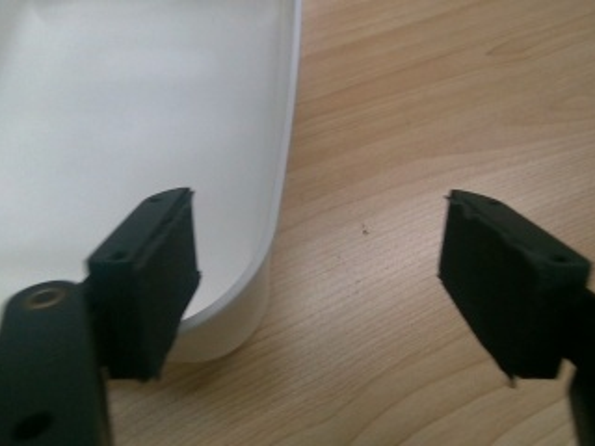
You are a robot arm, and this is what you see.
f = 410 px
how much further back is point (90, 196) compared to point (235, 341)
[a] 0.183 m
[b] 0.085 m
[c] 0.040 m
[d] 0.393 m

c

Which object, point (508, 23) or point (400, 140), has more distance to the camera?
[a] point (508, 23)
[b] point (400, 140)

a

distance from camera to point (586, 376)?
[a] 0.114 m
[b] 0.068 m

b

Let me know the depth of point (145, 307).
[a] 0.131 m
[b] 0.073 m

b

the depth at point (294, 168)?
[a] 0.110 m
[b] 0.025 m
[c] 0.233 m
[d] 0.052 m

c

Give an estimate of the distance between point (294, 168) and point (235, 341).
[a] 0.102 m
[b] 0.065 m
[c] 0.256 m
[d] 0.162 m

a

From point (508, 23), how far is point (145, 307)?
[a] 0.320 m
[b] 0.658 m

a

